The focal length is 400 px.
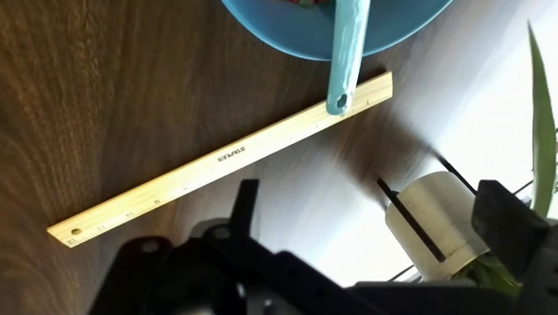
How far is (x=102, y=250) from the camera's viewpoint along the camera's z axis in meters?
0.364

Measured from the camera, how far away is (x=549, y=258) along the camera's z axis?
95 mm

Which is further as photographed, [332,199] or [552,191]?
[332,199]

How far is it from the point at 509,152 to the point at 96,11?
0.516 metres

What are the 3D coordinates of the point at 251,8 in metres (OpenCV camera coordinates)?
(-0.014, -0.078, 0.208)

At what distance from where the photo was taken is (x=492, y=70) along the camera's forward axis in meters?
0.398

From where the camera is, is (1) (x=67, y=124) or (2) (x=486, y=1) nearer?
(1) (x=67, y=124)

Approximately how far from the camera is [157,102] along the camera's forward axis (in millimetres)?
286

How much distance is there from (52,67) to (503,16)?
14.35 inches

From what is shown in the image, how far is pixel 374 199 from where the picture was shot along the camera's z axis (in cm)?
47.9

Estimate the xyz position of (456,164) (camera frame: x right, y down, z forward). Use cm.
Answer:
(22.4, 0.8, 49.6)

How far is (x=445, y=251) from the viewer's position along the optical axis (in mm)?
378

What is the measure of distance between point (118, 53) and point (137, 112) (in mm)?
47

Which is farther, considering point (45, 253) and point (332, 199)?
point (332, 199)

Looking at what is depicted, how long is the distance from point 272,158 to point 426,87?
0.539 feet

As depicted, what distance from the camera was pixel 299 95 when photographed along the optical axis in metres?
0.329

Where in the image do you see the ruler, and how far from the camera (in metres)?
(228, 156), 0.340 metres

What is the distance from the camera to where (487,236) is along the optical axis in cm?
14.6
